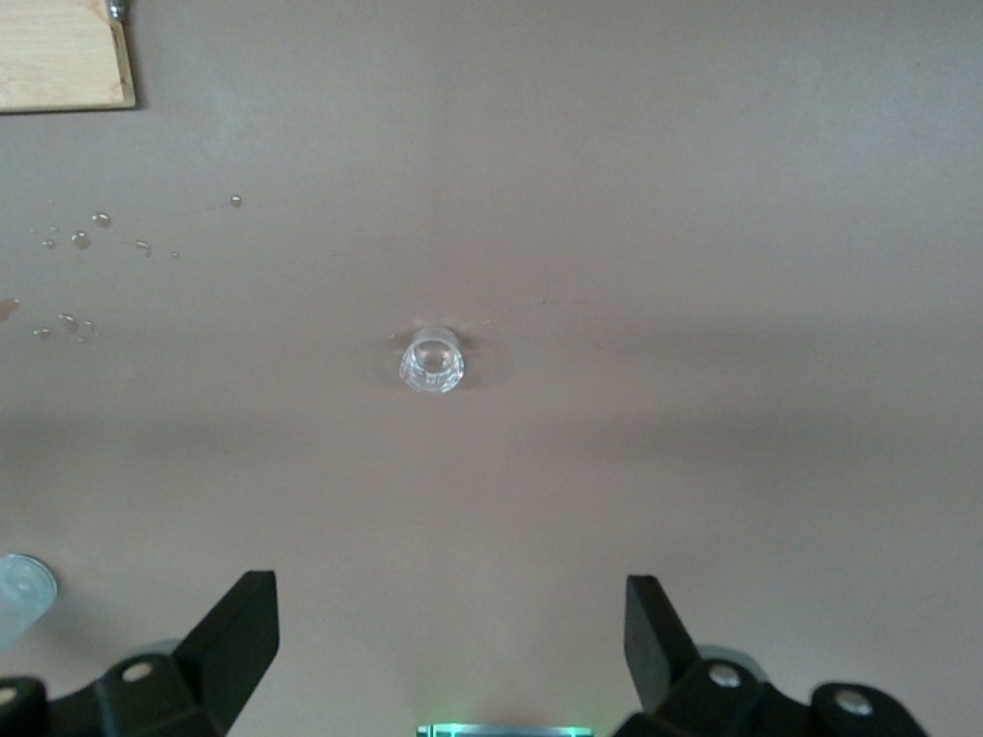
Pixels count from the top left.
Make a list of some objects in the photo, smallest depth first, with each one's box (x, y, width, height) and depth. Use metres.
1. wooden board: [0, 0, 135, 112], 0.449 m
2. small clear glass: [399, 326, 65, 67], 0.537 m

